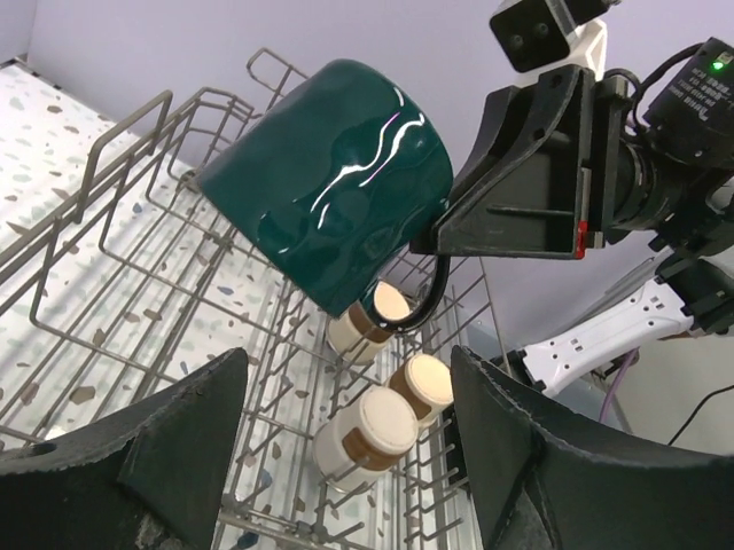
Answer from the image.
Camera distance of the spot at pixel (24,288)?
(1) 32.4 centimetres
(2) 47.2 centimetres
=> 1
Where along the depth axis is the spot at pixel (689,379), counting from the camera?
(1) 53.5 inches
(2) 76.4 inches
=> 1
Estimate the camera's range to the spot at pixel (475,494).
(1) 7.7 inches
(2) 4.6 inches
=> 2
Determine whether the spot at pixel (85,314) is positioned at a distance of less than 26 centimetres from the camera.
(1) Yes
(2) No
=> 2
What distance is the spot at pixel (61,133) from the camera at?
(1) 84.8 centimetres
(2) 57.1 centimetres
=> 2
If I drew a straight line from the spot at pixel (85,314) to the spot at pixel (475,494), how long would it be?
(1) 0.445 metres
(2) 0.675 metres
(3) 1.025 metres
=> 1
